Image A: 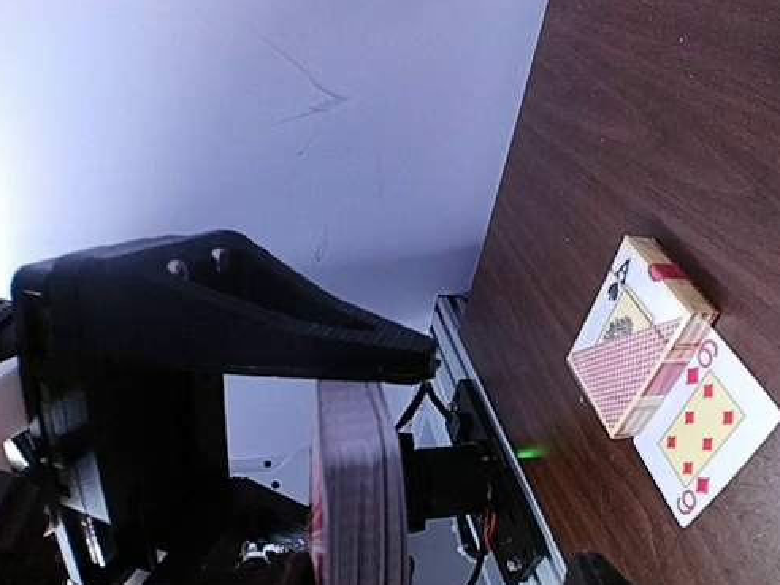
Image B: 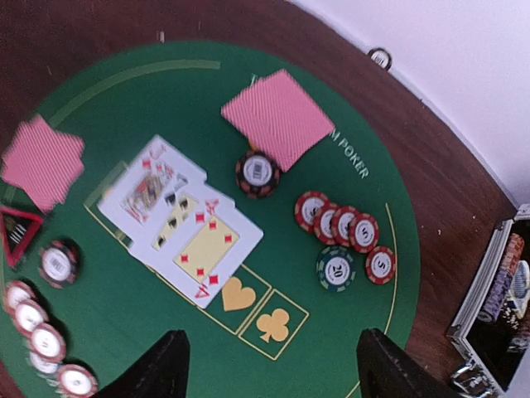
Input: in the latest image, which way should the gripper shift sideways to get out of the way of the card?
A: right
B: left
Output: A: right
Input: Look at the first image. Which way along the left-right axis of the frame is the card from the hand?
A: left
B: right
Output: B: right
